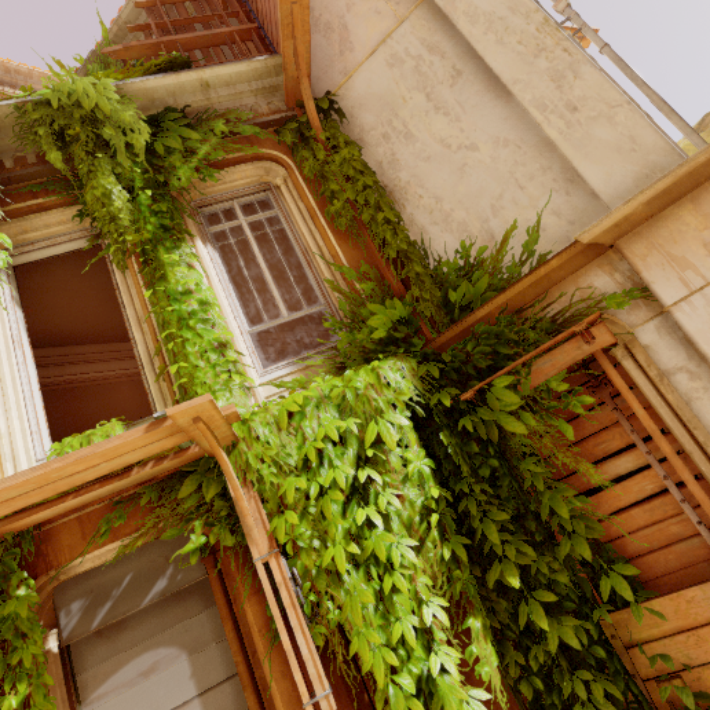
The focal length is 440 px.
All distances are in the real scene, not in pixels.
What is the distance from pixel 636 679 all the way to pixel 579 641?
0.49 m

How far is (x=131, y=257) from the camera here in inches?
203

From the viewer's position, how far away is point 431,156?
5.22 meters

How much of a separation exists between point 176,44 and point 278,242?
10.5ft

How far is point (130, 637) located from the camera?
380cm

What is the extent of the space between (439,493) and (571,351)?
1794 millimetres

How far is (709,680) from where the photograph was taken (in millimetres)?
3236

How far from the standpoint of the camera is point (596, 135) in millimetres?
4129

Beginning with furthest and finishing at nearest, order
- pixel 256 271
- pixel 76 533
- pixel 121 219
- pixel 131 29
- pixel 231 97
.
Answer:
pixel 256 271, pixel 131 29, pixel 231 97, pixel 121 219, pixel 76 533

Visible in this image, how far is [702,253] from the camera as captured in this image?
137 inches

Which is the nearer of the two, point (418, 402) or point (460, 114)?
point (418, 402)

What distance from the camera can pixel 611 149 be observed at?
13.3 feet

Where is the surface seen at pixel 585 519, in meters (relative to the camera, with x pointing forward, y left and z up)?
(3.83, -2.07, -1.47)

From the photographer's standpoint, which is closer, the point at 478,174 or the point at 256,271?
the point at 478,174

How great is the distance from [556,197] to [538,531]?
327 centimetres

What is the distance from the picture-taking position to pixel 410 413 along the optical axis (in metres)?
4.43

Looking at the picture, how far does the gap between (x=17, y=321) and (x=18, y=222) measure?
1.23 metres

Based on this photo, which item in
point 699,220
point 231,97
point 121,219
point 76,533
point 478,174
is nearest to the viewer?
point 699,220

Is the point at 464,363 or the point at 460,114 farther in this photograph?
the point at 460,114

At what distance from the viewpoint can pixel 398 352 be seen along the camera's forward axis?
4.69 m

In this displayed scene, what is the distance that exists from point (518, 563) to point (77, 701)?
148 inches

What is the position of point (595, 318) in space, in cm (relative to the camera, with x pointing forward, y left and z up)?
(386, -216, 32)

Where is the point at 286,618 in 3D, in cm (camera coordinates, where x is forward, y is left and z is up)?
(371, 56, -222)
